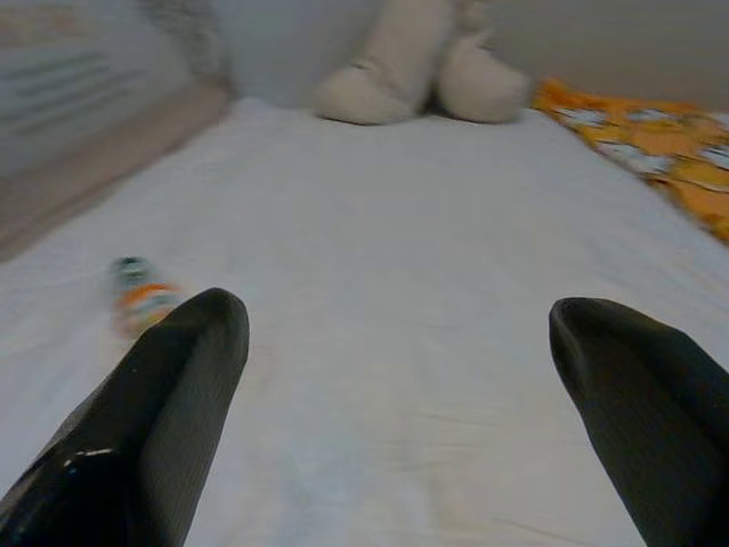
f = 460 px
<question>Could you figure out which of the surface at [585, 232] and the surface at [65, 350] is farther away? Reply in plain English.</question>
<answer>The surface at [585, 232].</answer>
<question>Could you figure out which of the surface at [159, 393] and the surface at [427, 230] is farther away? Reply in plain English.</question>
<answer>The surface at [427, 230].</answer>
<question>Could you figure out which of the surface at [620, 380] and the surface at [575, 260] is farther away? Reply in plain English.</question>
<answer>The surface at [575, 260].</answer>
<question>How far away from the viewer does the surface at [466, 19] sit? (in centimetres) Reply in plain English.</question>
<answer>Its depth is about 94.7 cm.</answer>
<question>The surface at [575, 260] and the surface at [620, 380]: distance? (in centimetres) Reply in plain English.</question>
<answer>That's roughly 47.3 cm.</answer>
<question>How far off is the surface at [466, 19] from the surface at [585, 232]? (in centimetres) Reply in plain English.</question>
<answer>60.9 cm or so.</answer>
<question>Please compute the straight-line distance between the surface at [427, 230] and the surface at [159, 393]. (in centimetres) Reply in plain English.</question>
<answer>I get 52.0 cm.</answer>
